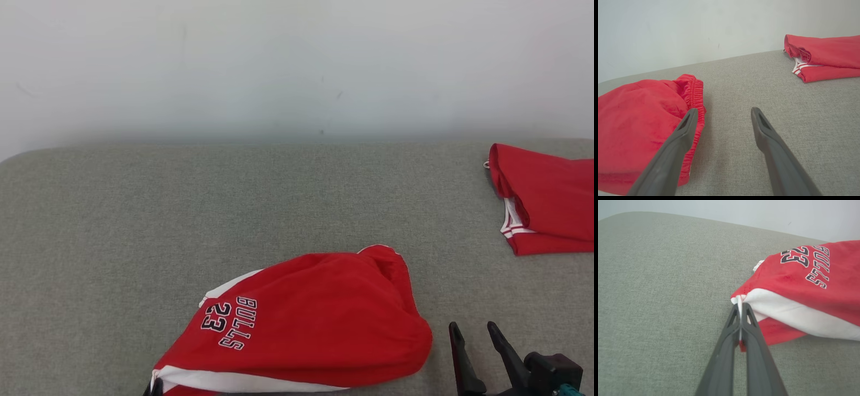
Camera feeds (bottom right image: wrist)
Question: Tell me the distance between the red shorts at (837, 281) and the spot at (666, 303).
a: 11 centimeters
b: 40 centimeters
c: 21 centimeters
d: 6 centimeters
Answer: c

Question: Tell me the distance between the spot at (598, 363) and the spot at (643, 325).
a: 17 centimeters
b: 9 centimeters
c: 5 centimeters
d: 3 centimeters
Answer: c

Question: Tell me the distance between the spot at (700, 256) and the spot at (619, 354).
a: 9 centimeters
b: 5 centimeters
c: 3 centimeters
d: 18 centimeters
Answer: d

